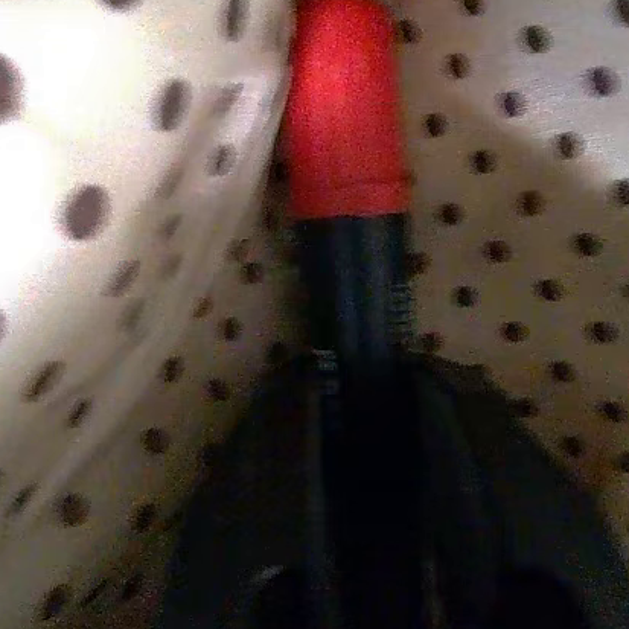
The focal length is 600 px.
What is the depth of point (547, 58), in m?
0.091
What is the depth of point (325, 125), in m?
0.083
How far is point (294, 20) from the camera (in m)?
0.081
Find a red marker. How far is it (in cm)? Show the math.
Position in the image: (341, 99)
Edge pixels: (290, 175), (403, 165)
Apparent size = √((403 − 290)² + (175 − 165)²) = 113 px
Real size ≈ 1.7 cm
Distance from the camera = focal length × real size / apparent size = 600 × 1.7 / 113 = 9.0 cm
